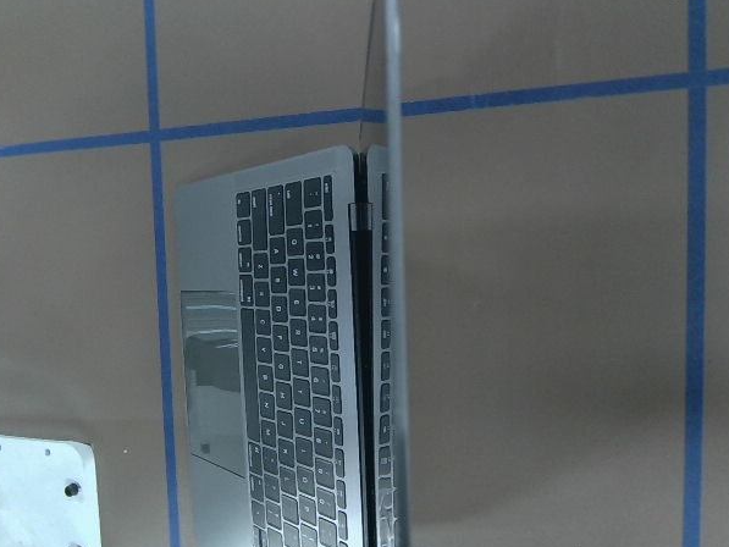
**Which sits in front relative to the camera, the point at (x=664, y=297) or the point at (x=53, y=318)?**
The point at (x=664, y=297)

**Which sits in front relative to the camera, the point at (x=164, y=469) or the point at (x=635, y=388)?**
The point at (x=635, y=388)

